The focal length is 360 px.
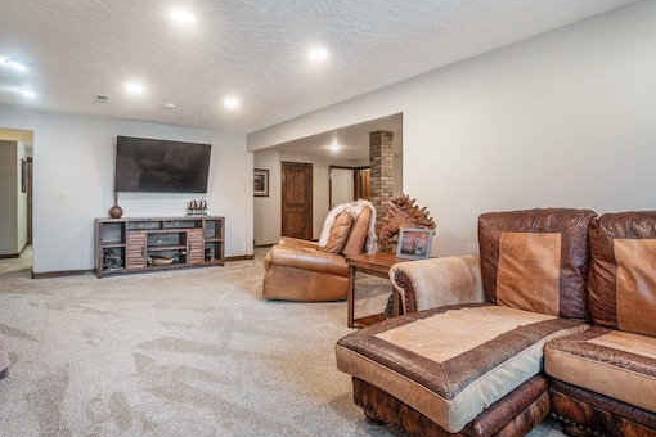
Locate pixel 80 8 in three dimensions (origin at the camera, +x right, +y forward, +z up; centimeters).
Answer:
(-155, 212, 132)

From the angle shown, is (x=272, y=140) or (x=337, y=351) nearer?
(x=337, y=351)

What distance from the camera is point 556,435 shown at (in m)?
1.70

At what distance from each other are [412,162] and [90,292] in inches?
153

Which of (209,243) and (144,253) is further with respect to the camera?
(209,243)

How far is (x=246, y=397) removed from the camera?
6.29 feet

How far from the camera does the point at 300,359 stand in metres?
2.40

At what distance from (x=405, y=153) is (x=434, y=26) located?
1320mm

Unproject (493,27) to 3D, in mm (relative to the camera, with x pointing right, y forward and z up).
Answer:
(1150, 2470, 1337)

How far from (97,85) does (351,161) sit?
6.32 meters

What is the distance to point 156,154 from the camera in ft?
17.6

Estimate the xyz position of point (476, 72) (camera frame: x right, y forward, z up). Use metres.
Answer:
(1.24, 2.98, 1.23)

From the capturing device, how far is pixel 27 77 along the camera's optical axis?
339cm

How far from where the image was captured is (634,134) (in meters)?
2.23

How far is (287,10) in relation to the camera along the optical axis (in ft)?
7.23

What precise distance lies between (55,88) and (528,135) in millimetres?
4638

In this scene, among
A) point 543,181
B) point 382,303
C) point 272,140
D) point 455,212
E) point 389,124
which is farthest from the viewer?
point 272,140

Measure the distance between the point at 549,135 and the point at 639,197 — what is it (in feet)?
2.18

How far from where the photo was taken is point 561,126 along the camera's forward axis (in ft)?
8.31

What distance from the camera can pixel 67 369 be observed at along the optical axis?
2207 millimetres

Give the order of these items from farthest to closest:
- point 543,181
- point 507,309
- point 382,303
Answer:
point 382,303, point 543,181, point 507,309

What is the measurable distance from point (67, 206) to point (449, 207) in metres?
5.12

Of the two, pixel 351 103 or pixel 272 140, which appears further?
pixel 272 140
